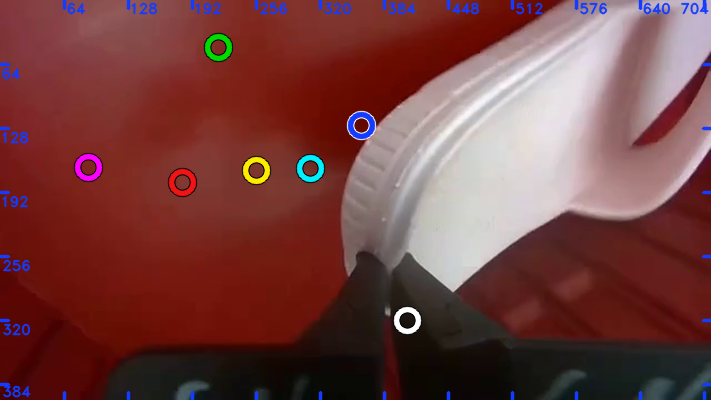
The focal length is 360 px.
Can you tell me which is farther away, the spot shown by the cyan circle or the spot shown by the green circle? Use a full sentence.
Comparing the spot shown by the green circle and the spot shown by the cyan circle, the more distant object is the spot shown by the cyan circle.

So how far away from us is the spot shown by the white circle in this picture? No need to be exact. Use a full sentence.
The distance between the lens and the spot shown by the white circle is 8 centimeters.

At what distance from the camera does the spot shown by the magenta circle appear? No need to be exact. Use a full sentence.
The depth of the spot shown by the magenta circle is 15 centimeters.

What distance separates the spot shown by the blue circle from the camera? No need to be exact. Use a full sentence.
The scene depth at the spot shown by the blue circle is 18 centimeters.

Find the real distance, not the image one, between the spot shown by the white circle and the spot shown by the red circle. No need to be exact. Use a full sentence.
The 3D distance between the spot shown by the white circle and the spot shown by the red circle comes to 13 centimeters.

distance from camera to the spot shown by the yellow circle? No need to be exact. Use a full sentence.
The spot shown by the yellow circle appears at a camera distance of 18 centimeters.

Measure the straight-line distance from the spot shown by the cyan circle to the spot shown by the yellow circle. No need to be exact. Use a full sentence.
Measured point to point, the spot shown by the cyan circle and the spot shown by the yellow circle are 3 centimeters apart.

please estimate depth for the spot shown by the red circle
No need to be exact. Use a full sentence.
The camera is separated from the spot shown by the red circle by 17 centimeters.

